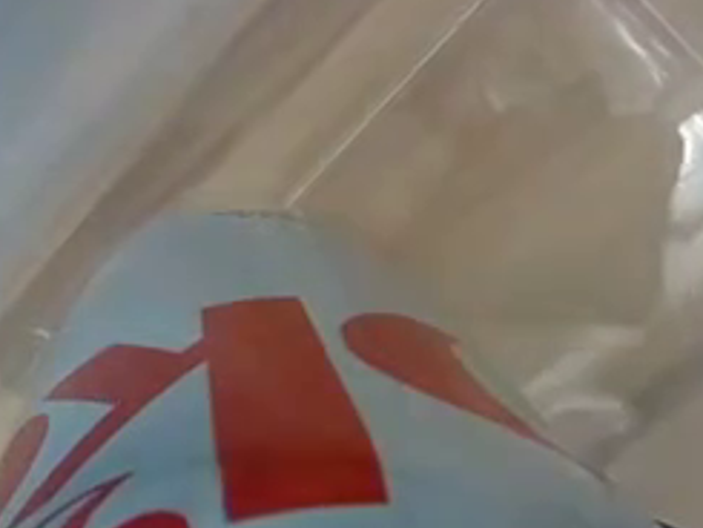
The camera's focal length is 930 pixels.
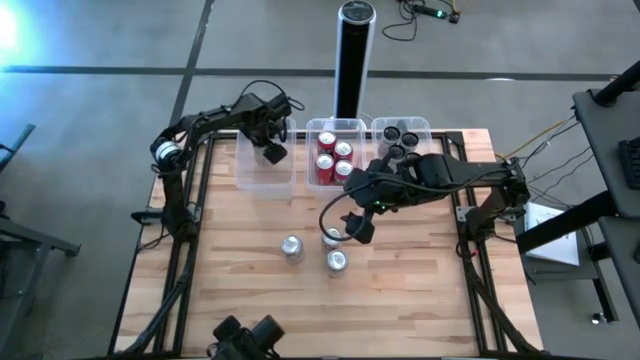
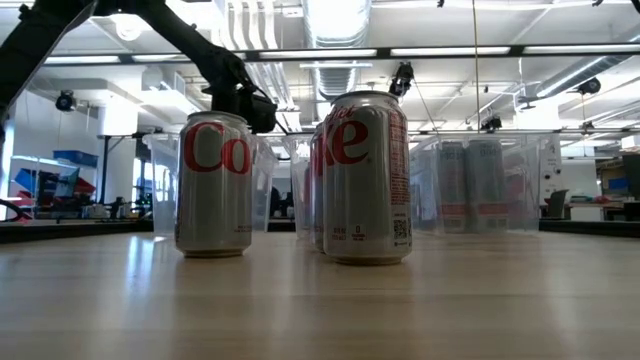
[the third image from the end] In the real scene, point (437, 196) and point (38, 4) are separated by eight centimetres, point to point.
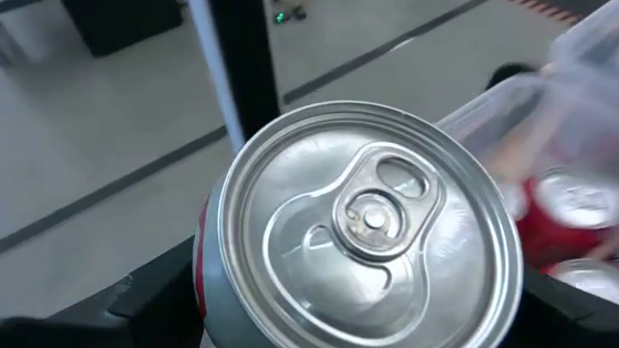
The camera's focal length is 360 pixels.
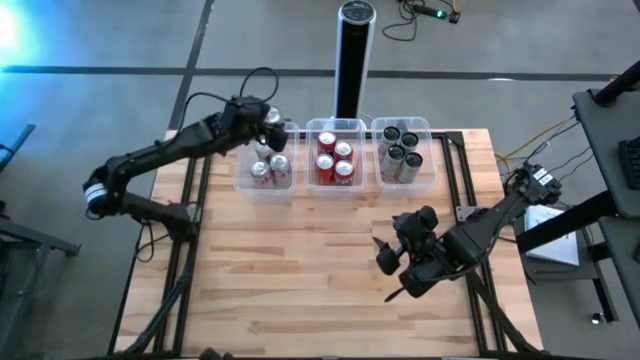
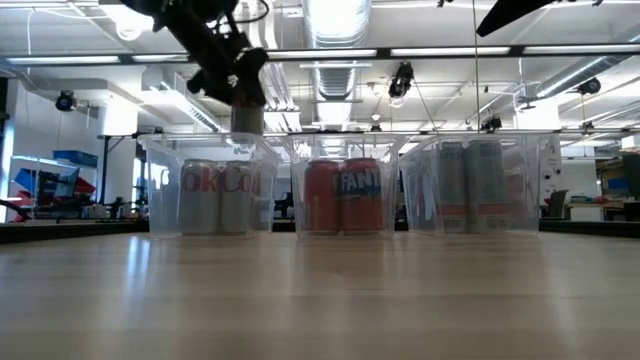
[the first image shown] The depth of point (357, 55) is sixteen centimetres.
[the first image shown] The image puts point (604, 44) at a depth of sixteen centimetres.
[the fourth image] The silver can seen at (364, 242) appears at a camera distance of seven centimetres.
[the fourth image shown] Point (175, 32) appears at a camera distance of two hundred thirty-one centimetres.
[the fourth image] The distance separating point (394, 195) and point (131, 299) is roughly five centimetres.
